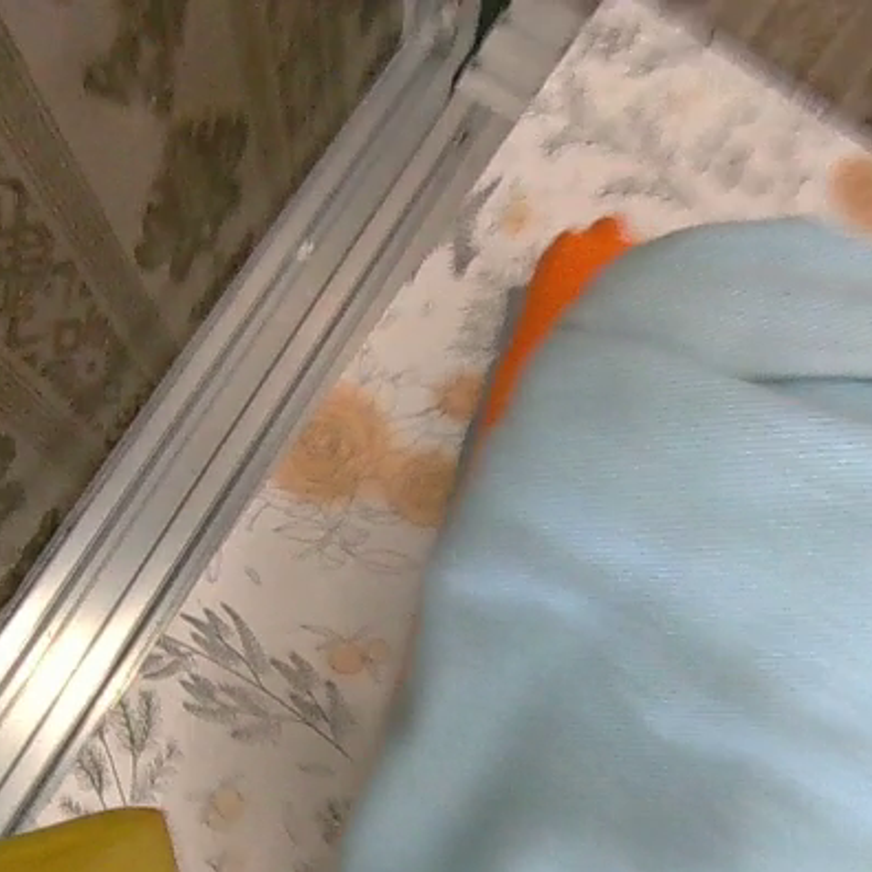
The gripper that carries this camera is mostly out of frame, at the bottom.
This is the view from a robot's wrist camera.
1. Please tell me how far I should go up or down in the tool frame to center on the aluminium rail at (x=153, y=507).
down by 6.4 centimetres
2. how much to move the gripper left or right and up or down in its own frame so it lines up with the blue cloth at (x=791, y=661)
right by 5.0 centimetres and down by 2.8 centimetres
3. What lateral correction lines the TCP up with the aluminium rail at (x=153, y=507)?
left by 15.0 centimetres
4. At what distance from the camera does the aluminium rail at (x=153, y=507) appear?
33.0 centimetres
